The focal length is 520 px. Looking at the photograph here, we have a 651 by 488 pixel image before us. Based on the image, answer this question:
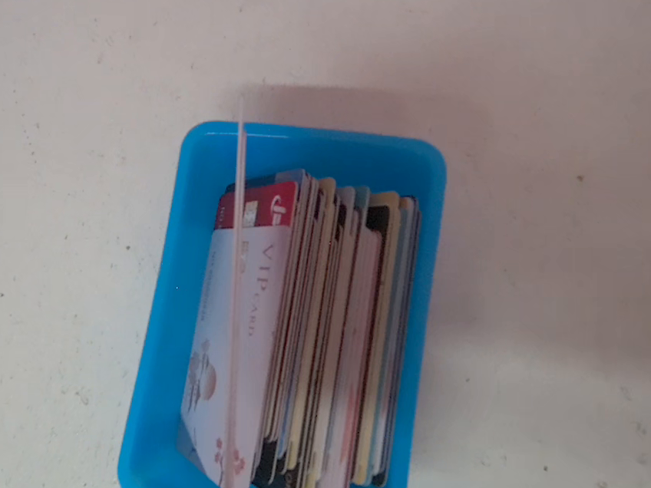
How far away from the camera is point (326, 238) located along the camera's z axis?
17.5cm

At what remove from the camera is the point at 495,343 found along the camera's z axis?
0.211m

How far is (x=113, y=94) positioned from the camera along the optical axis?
242mm

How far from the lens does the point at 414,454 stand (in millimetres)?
206

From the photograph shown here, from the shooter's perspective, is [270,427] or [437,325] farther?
[437,325]

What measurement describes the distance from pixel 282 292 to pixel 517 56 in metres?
0.139

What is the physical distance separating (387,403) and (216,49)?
16.7cm

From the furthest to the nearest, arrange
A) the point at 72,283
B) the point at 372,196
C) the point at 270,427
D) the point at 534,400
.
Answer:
the point at 72,283, the point at 534,400, the point at 372,196, the point at 270,427

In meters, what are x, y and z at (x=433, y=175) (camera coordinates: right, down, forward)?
(0.033, -0.022, 0.183)

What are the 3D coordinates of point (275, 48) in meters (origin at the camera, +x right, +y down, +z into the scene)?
(-0.025, -0.085, 0.239)

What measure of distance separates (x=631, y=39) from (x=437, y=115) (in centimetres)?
7.4

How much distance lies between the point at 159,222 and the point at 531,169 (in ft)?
0.510

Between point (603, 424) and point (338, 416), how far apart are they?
98 mm

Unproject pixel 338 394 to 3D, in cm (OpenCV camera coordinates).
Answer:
(0.2, 4.5, 16.9)

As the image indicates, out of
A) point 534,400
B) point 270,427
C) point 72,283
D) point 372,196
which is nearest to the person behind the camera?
point 270,427

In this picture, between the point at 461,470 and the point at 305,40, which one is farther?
the point at 305,40

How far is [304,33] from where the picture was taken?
23.9 cm

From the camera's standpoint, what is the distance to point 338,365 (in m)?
0.170

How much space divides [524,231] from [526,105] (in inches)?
1.89

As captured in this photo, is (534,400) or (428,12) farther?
(428,12)

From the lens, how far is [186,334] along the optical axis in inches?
7.23

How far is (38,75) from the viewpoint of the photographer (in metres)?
0.248

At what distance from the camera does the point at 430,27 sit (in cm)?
23.5
